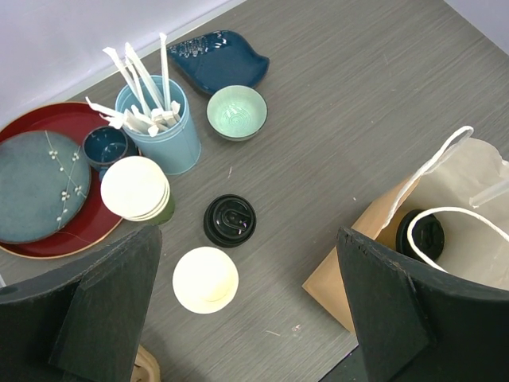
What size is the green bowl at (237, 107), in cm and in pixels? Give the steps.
Physical size ≈ 10.8 cm
Opposite edges: (217, 92), (257, 132)
Apparent size = √((257 − 217)² + (132 − 92)²) = 57 px
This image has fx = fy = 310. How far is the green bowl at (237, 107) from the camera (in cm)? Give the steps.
Distance = focal length × physical size ÷ apparent size = 310 × 10.8 ÷ 57 = 58.7 cm
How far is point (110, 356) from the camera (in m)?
0.096
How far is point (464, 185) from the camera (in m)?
0.385
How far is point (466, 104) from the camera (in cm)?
65.9
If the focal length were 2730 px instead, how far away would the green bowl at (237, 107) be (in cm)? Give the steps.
Distance = focal length × physical size ÷ apparent size = 2730 × 10.8 ÷ 57 = 517.3 cm
